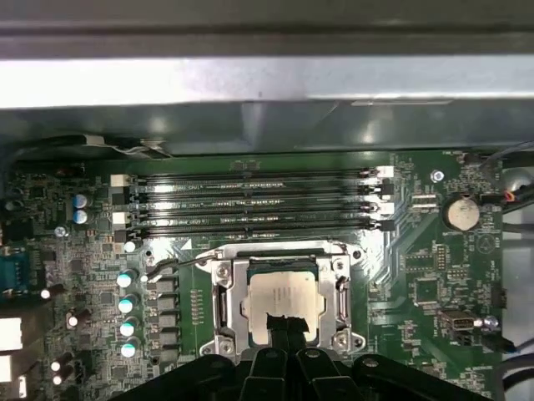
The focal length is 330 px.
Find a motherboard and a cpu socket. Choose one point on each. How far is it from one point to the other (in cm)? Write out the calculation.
Motherboard: at (151, 265), depth: about 20.0 cm
Cpu socket: at (297, 279), depth: about 19.7 cm
Difference in the image plane: about 8.8 cm
Depth difference = 20.0 - 19.7 = 0.3 cm
Total distance = sqrt(difference in the image plane^2 + depth difference^2) = sqrt(8.8^2 + 0.3^2) = 8.8 cm
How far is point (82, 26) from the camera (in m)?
0.047
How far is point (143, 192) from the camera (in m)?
0.193
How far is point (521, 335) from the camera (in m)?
0.230
